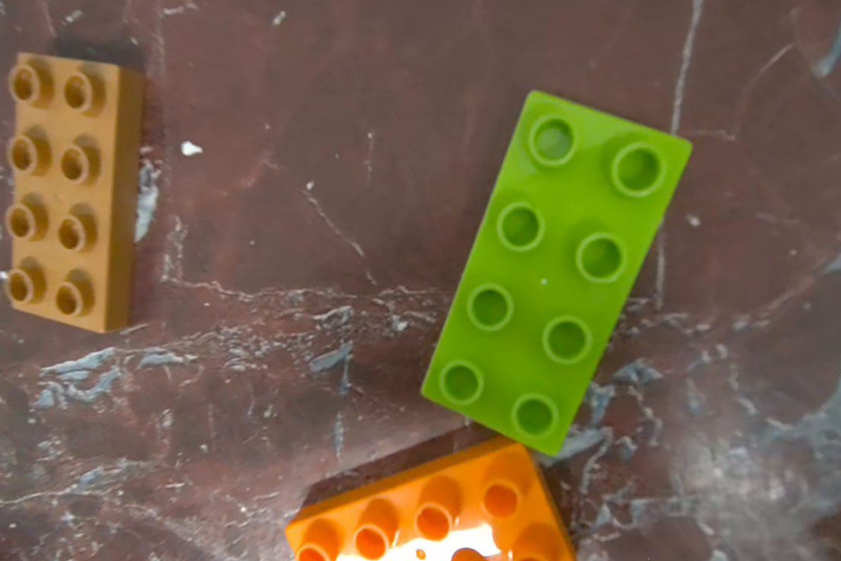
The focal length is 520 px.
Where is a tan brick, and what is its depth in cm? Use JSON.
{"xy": [73, 191], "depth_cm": 13.3}
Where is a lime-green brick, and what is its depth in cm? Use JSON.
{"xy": [558, 271], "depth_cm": 10.3}
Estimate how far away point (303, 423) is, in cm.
13.6
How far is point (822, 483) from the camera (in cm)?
10.5
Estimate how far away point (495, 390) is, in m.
0.111
